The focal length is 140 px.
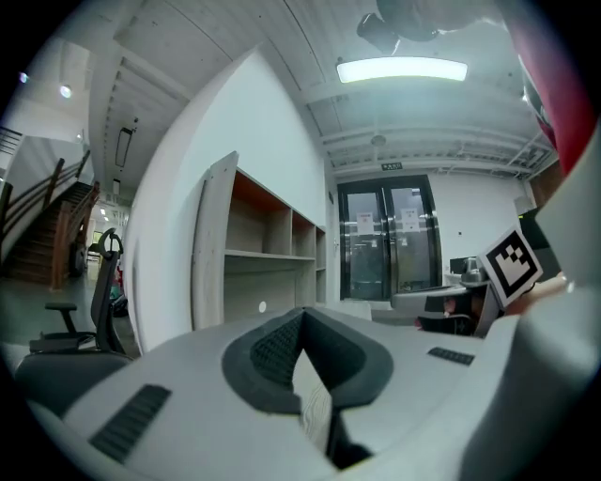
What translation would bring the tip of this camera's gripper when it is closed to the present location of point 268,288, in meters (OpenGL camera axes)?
(-0.153, -0.152, -0.470)

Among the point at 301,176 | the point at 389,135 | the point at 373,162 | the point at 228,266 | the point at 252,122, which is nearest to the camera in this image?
the point at 228,266

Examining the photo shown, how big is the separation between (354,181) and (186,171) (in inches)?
115.99

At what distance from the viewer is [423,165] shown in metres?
1.94

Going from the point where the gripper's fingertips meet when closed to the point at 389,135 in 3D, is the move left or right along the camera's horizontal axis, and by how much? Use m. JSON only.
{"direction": "right", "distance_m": 1.213}

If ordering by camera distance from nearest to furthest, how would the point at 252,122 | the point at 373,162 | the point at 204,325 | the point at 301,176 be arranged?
the point at 204,325 → the point at 252,122 → the point at 301,176 → the point at 373,162

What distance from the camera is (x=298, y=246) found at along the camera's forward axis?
861 millimetres

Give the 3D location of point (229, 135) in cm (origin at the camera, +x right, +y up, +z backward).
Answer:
(-25.9, 37.6, -40.7)

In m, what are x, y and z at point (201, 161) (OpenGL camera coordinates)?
(-0.287, 0.228, -0.324)

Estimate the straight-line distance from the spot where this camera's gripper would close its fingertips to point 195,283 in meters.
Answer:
0.33

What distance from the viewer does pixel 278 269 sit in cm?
66.0

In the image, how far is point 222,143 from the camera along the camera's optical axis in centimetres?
38.3

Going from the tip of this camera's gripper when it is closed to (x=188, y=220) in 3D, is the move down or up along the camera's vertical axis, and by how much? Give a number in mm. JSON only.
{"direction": "up", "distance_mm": 105}

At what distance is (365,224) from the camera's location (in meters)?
2.54

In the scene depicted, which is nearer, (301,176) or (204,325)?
(204,325)

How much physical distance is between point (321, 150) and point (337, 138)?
1.255ft

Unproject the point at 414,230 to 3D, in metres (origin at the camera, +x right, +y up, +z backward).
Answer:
(2.075, 0.189, -2.219)

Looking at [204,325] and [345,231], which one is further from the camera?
[345,231]

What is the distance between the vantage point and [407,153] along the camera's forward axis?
1.90 meters

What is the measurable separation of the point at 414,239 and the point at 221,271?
2.95 meters

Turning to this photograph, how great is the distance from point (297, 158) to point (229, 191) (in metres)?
0.82

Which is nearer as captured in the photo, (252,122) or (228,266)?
(228,266)

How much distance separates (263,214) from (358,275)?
2.37 meters

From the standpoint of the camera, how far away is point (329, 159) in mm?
2246

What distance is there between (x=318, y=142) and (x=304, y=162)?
2.814 feet

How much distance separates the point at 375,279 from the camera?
2375mm

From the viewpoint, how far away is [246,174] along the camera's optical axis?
37.2 cm
